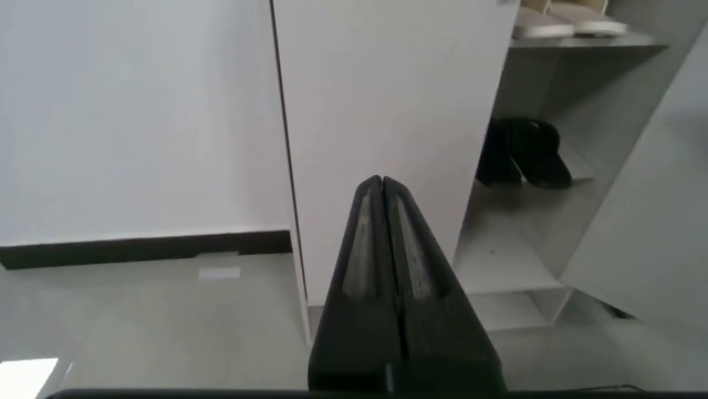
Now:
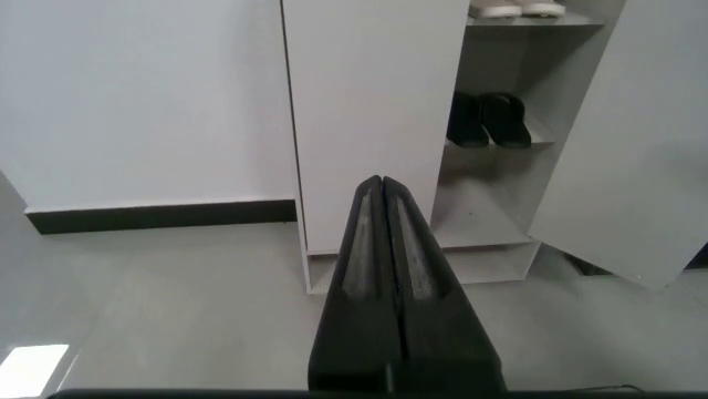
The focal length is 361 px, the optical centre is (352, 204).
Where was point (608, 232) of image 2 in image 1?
[660, 285]
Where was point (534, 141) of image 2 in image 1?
[574, 177]
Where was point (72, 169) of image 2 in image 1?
[39, 199]
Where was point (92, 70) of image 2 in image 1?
[55, 91]
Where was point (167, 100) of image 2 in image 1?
[145, 124]
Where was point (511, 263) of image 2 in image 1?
[538, 308]
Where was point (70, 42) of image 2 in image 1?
[26, 59]
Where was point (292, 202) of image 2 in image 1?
[287, 233]
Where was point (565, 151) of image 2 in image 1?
[612, 192]
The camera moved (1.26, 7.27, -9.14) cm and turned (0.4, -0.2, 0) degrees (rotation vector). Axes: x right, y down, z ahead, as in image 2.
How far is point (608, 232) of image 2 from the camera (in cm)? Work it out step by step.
Match in image 1: (660, 285)
Lens distortion: small
With the camera's turn undone = (660, 285) rotated by (-0.4, 0.2, 0) degrees = (663, 288)
Parallax in y = 288 - 232 = 56 px
Pixels from centre = 288 - 204 = 84 px
Depth = (focal length * move down - pixels from centre * move ahead) / parallax = (361 * 7.27 - 84 * (-9.14)) / 56 = (2624.47 - (-767.76)) / 56 = 3392.23 / 56 = 60.6 cm
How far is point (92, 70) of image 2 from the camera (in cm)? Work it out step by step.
Match in image 1: (55, 91)
Lens distortion: small
With the camera's turn undone = (55, 91) rotated by (-0.4, 0.2, 0) degrees = (58, 94)
Parallax in x = 58 - 92 = -34 px
Pixels from centre = 58 - 352 = -294 px
Depth = (focal length * move right - pixels from centre * move ahead) / parallax = (361 * 1.26 - (-294) * (-9.14)) / (-34) = (454.86 - 2687.16) / (-34) = -2232.3 / (-34) = 65.7 cm
